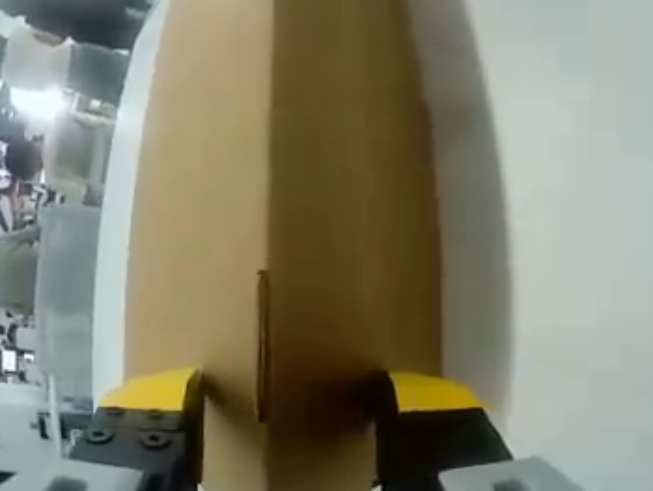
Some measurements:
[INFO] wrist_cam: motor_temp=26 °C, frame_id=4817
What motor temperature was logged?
The logged motor temperature was 26 °C.
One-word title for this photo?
Cardboard
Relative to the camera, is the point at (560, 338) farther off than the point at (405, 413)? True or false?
true
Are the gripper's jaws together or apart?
Apart, one on each side
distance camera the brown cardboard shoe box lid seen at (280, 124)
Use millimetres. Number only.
113
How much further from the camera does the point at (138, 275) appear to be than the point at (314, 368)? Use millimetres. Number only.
58
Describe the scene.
A brown cardboard object with a crease down its middle and a narrow slit sits between two black gripper jaws with yellow tips. It is on a plain white surface. A cluttered, blurry room is visible along the left side.
